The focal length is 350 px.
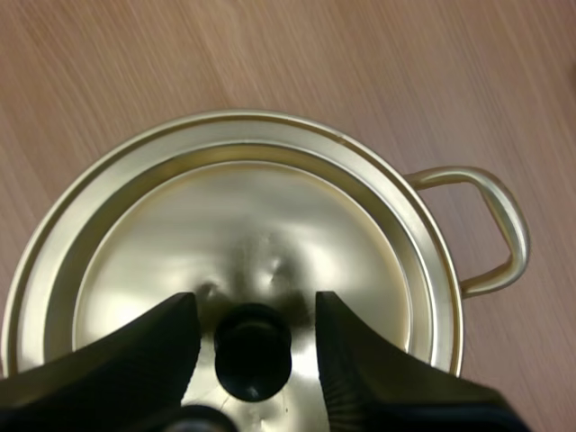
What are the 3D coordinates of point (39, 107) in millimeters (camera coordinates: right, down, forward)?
(-147, -62, 200)

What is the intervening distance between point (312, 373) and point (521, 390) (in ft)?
0.54

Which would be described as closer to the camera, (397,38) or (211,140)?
(211,140)

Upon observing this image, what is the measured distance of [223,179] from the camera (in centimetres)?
14.3

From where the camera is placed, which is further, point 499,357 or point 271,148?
point 499,357

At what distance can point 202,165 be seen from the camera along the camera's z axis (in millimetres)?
140

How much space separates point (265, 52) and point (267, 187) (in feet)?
0.37

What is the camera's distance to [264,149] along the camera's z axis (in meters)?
0.14

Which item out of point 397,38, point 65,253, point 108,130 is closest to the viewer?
point 65,253

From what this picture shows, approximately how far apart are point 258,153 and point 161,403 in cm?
9.2

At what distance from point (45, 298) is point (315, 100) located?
0.561 feet

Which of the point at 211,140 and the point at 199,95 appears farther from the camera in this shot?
the point at 199,95

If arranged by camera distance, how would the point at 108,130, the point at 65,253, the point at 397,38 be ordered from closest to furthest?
the point at 65,253, the point at 108,130, the point at 397,38

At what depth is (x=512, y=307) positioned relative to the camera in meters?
0.22

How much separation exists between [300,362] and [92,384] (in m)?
0.09

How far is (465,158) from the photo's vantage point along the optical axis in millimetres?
223

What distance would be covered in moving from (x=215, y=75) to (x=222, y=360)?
0.17m

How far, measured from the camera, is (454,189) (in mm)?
221

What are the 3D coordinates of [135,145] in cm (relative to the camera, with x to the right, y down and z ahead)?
(-6.0, -2.6, 13.1)

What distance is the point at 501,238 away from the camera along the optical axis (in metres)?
0.22

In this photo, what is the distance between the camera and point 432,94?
22.4 cm

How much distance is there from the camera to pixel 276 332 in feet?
0.40

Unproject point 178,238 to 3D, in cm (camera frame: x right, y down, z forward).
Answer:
(-4.9, 1.0, 14.8)
